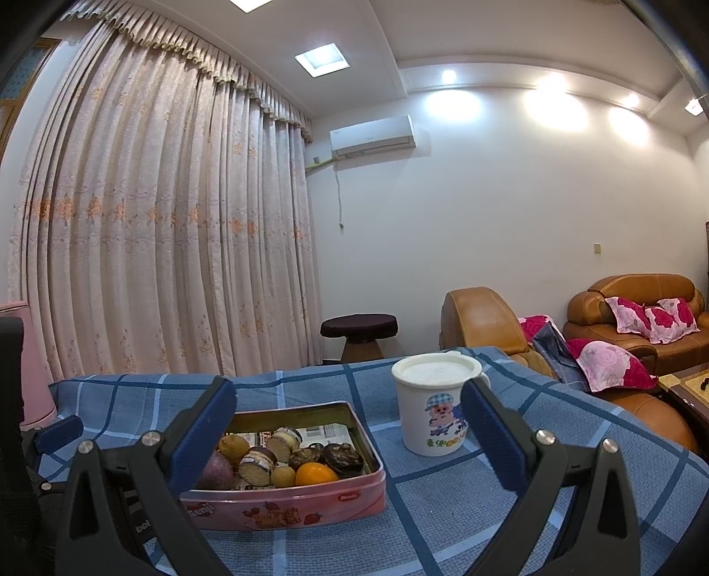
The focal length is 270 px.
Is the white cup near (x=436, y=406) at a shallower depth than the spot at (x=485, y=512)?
No.
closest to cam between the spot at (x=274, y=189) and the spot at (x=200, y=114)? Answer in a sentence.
From the camera's viewpoint, the closer of the spot at (x=274, y=189) and the spot at (x=200, y=114) is the spot at (x=200, y=114).
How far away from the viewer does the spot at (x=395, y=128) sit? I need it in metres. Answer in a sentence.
The distance from the camera to the spot at (x=395, y=128) is 2.08m.
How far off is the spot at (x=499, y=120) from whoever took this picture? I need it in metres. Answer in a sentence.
The depth at the spot at (x=499, y=120) is 1.86m.
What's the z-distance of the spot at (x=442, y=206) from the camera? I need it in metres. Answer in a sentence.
From the lens, the spot at (x=442, y=206) is about 2.22m away.
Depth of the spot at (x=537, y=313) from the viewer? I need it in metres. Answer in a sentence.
From the lens, the spot at (x=537, y=313) is about 2.01m away.
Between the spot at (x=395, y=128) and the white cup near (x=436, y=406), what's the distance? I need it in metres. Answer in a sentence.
The white cup near (x=436, y=406) lies at a distance from the spot at (x=395, y=128) of about 2.54m.
